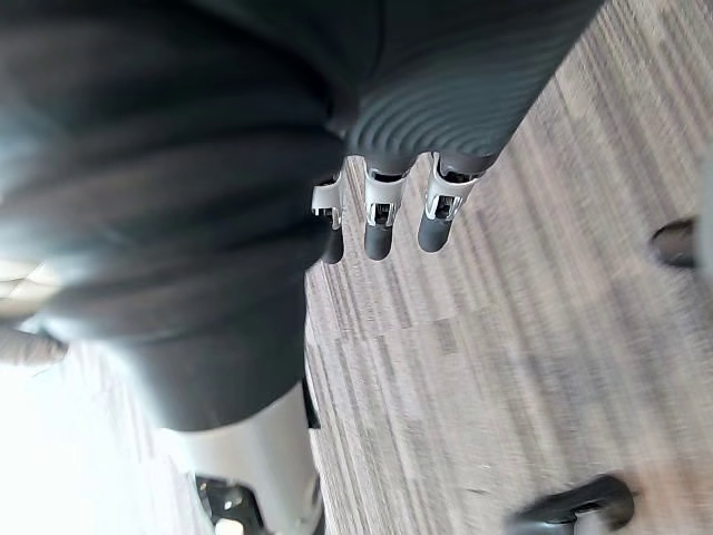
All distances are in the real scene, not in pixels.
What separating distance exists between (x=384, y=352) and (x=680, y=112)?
1.895 feet

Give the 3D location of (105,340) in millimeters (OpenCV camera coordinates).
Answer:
(-37, 9, 52)

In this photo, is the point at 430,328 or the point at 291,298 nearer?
the point at 291,298

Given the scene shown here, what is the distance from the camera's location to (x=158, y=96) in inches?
1.59

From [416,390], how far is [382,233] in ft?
1.78

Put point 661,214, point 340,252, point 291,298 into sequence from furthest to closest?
point 661,214
point 340,252
point 291,298

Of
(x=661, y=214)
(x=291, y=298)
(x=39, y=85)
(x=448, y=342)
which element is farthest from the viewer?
(x=448, y=342)

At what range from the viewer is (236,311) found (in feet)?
0.18

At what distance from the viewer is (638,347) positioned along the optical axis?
1.576 ft

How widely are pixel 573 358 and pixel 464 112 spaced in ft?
1.85

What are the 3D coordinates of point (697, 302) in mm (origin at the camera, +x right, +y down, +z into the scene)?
(464, 28, 444)

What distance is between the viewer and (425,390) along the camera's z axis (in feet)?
2.12

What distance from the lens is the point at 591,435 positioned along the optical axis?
0.52m

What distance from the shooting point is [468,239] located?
591 millimetres

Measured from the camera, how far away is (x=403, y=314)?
0.66 meters

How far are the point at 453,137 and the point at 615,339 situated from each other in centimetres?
55.3

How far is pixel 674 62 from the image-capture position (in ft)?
1.46

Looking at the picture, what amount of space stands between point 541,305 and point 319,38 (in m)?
0.59

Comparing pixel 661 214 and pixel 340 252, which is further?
pixel 661 214

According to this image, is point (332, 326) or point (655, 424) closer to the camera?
point (655, 424)

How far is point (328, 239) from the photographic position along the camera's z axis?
71mm

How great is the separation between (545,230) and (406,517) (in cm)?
60.7

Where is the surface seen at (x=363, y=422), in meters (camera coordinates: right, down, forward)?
(0.031, 0.300, 0.717)
